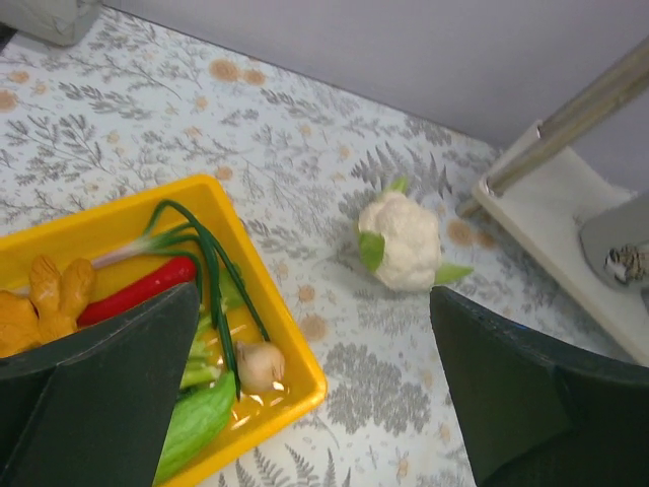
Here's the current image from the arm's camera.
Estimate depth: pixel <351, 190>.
51.7 cm
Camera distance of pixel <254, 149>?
49.9 cm
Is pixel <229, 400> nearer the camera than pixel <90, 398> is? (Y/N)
N
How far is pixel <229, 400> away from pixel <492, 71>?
53.1 cm
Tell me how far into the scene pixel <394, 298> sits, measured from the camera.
47.4 cm
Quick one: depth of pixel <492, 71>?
54.4 cm
